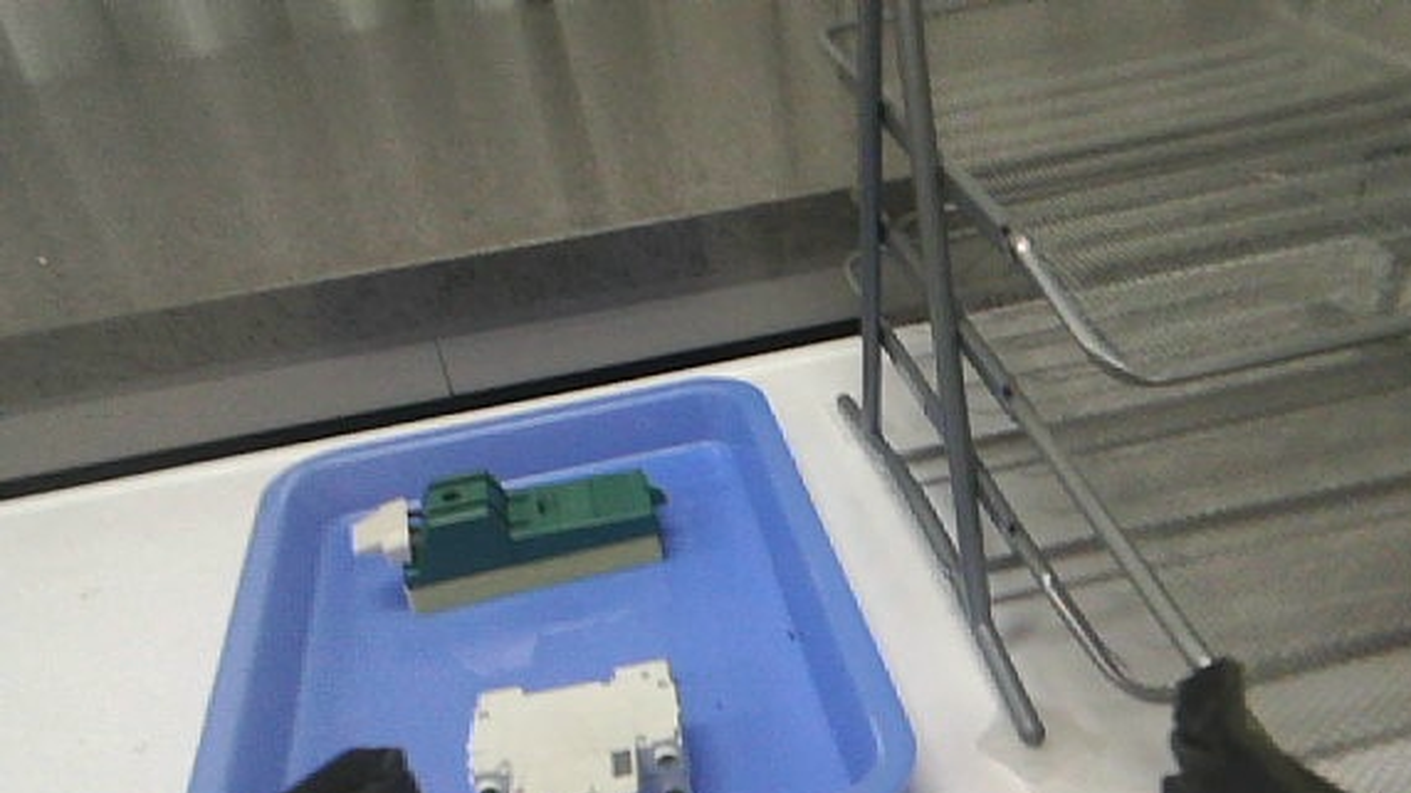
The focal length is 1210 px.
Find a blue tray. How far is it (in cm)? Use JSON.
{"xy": [799, 734], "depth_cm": 47.9}
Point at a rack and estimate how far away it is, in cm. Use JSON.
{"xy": [1217, 272], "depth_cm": 41.9}
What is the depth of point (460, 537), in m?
0.550
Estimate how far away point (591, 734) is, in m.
0.439
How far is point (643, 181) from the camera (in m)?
0.743
